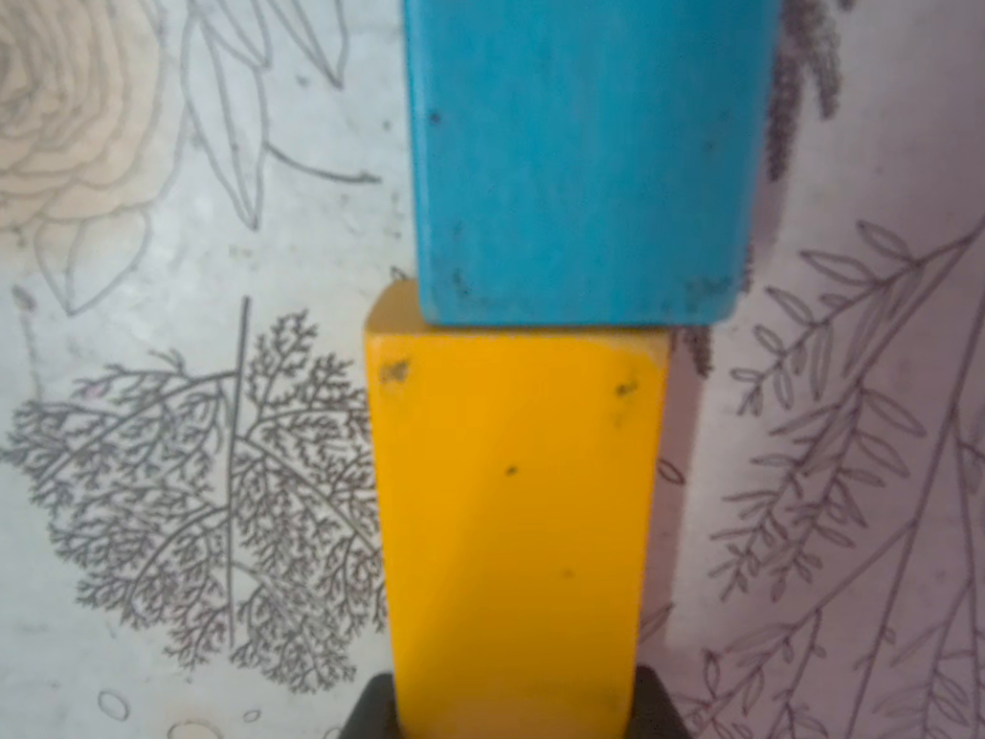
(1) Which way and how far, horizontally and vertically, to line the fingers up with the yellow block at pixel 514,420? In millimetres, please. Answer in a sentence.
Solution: Adjust 0 millimetres to the right and 52 millimetres up.
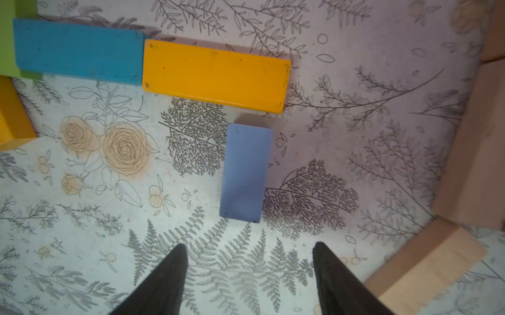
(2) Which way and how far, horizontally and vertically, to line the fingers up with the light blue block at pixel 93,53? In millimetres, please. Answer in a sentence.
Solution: Adjust 102 millimetres to the left and 91 millimetres up.
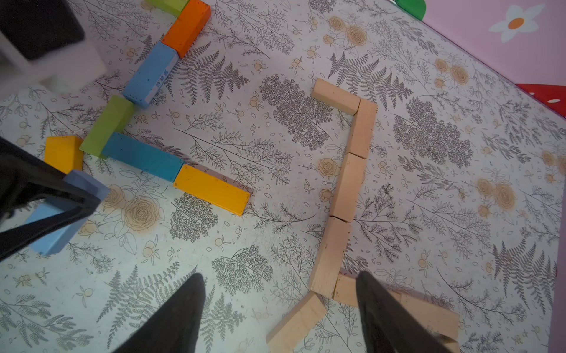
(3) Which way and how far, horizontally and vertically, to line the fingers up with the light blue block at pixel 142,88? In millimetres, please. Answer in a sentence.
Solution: Adjust 181 millimetres to the left and 64 millimetres up.
